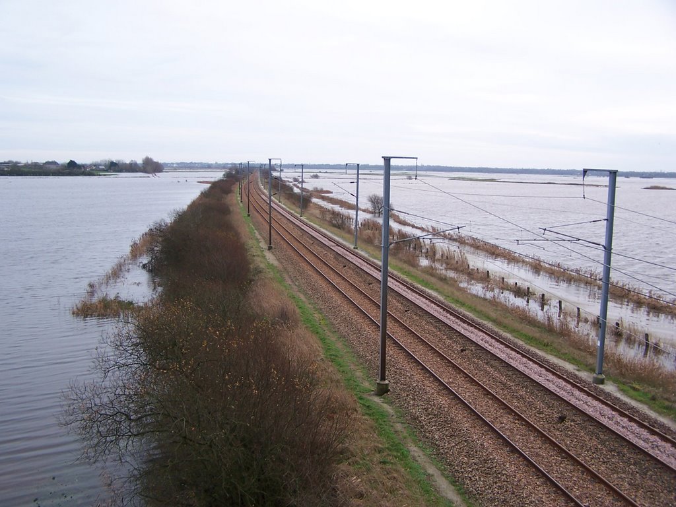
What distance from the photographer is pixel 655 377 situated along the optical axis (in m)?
15.8

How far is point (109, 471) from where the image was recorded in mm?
13297

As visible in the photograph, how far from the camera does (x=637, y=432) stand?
1220 centimetres

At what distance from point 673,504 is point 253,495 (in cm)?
716

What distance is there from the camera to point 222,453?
869 centimetres

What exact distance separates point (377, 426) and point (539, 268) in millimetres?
30599

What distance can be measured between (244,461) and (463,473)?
14.6 ft

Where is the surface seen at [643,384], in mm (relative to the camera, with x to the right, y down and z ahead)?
(8432, 3611, 15523)

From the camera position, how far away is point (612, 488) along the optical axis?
10.0 meters

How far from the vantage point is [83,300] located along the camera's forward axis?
28.8 metres

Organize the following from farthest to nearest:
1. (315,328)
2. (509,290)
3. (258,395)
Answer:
1. (509,290)
2. (315,328)
3. (258,395)

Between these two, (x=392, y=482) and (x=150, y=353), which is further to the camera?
(x=150, y=353)

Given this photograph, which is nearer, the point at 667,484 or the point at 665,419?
the point at 667,484

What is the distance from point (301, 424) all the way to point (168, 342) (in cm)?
590

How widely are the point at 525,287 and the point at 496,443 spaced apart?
77.8 ft

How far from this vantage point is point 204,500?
28.2ft

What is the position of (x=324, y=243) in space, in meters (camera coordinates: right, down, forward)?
(-0.97, -0.69, 40.47)

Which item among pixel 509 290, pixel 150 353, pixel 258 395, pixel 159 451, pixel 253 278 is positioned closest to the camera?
pixel 258 395

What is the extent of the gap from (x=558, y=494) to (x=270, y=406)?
531 centimetres

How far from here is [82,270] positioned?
3678 cm

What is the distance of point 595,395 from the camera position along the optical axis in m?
14.2

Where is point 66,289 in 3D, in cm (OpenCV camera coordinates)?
(-1520, 201, 3152)

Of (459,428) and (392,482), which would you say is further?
(459,428)
